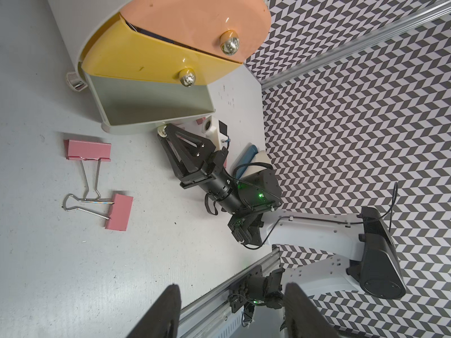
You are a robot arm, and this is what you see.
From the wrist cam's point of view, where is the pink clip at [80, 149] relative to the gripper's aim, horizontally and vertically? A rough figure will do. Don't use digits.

Left twenty centimetres, up one centimetre.

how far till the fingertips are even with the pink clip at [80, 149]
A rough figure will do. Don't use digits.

Nineteen centimetres.

